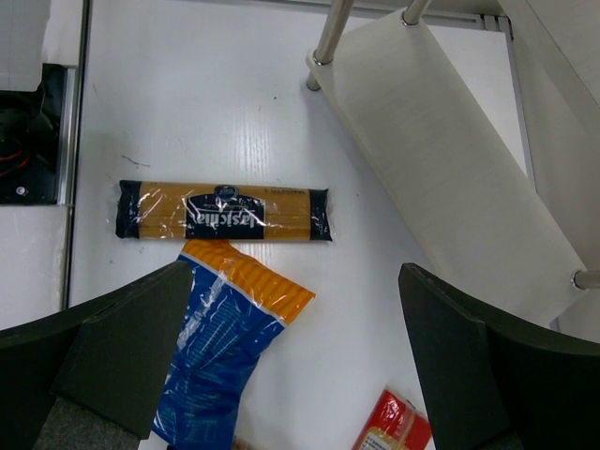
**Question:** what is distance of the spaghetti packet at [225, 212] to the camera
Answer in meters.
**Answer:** 0.494

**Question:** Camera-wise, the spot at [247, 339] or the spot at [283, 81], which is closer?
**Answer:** spot at [247, 339]

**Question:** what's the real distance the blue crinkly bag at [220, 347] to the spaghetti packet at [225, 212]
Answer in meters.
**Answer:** 0.172

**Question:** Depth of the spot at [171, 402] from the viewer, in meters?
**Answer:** 0.400

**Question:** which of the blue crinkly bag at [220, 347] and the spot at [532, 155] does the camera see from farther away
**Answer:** spot at [532, 155]

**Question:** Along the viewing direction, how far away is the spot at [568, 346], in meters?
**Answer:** 0.066

